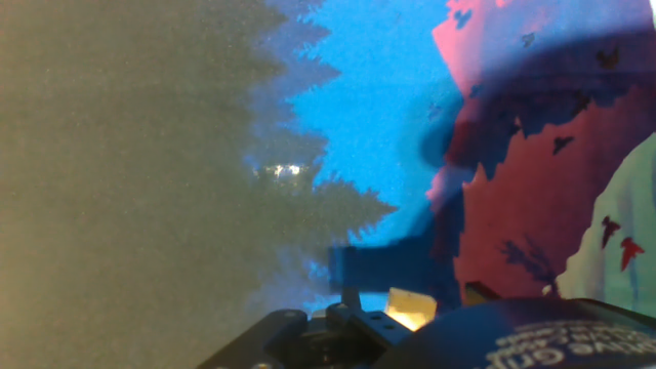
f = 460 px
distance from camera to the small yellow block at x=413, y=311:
10.2 inches
